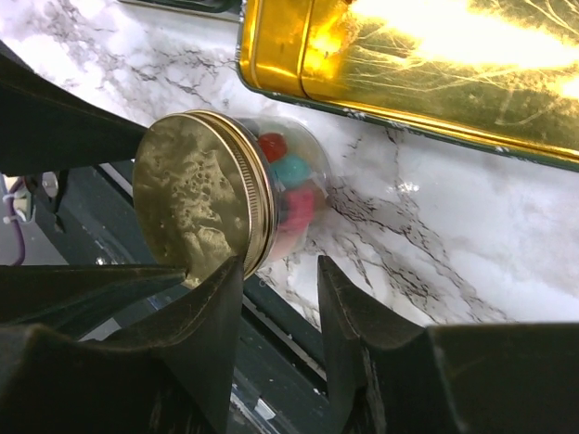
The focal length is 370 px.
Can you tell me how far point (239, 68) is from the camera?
0.149 meters

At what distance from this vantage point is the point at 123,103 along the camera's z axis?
0.289 m

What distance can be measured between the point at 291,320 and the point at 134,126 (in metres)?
0.147

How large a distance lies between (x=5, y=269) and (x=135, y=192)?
0.083 metres

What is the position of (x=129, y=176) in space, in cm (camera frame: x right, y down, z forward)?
(-13.5, -3.4, 30.9)

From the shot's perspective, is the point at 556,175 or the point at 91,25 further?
the point at 91,25

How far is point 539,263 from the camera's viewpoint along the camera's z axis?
0.487 feet

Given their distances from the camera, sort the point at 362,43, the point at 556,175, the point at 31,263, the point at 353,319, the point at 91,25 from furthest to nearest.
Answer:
the point at 31,263
the point at 91,25
the point at 362,43
the point at 556,175
the point at 353,319

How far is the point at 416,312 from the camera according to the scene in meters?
0.183

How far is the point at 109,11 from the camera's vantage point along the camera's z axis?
0.910 ft

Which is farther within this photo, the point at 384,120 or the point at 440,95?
the point at 440,95

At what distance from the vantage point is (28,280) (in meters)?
0.113

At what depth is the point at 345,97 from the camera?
0.177m

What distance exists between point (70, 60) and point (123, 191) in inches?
4.94

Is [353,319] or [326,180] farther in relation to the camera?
[326,180]

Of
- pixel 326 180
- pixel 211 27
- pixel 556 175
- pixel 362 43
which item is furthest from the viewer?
pixel 211 27

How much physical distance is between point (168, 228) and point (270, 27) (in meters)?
0.103

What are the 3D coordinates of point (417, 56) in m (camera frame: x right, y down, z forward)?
(0.055, -0.070, 0.156)

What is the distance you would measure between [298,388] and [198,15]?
24.9 cm

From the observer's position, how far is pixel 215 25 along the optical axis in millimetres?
221

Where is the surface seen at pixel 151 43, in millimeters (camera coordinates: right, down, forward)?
(-97, -123, 257)

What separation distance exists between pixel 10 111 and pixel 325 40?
13.9cm

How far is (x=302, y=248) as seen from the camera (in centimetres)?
21.5
